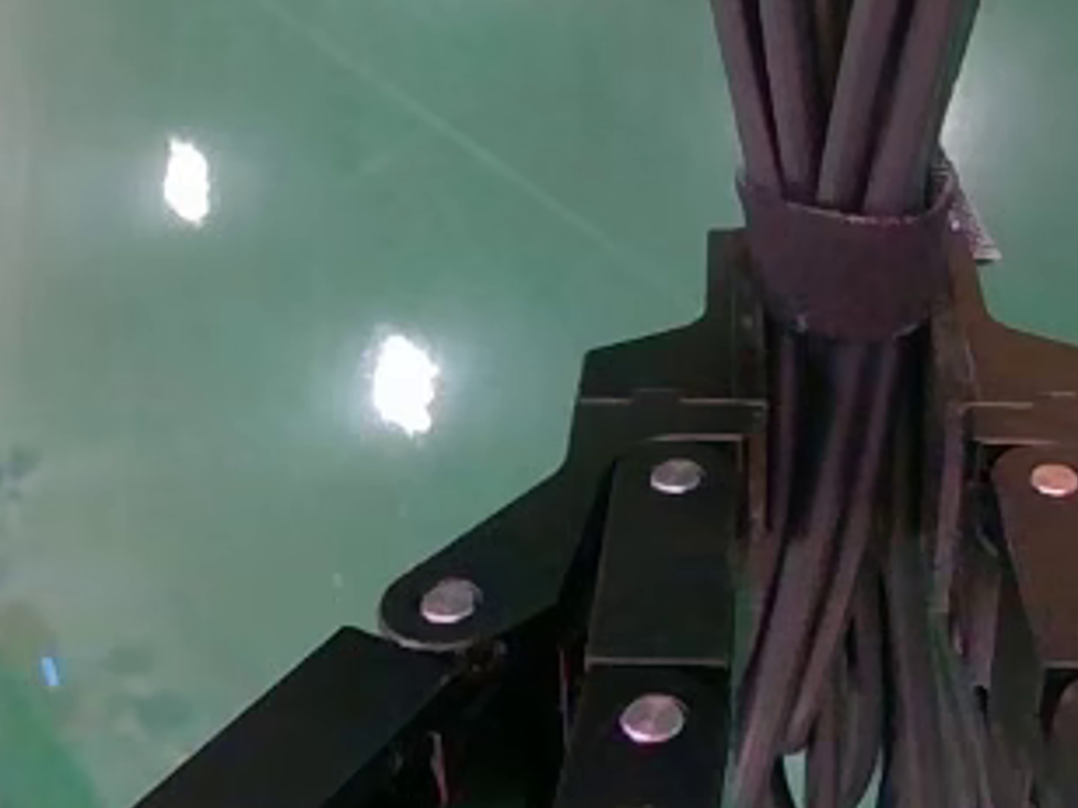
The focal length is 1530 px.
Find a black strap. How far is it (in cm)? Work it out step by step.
Position in the image: (848, 271)
Opposite edges: (754, 263), (946, 253)
Size in pixels = √((946 - 754)² + (263 - 253)²) = 192 px
Real size ≈ 1.8 cm
Depth = focal length × real size / size in pixels = 1530 × 1.8 / 192 = 14.3 cm
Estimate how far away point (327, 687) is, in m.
0.099
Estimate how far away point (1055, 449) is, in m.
0.128
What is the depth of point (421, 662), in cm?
10.2
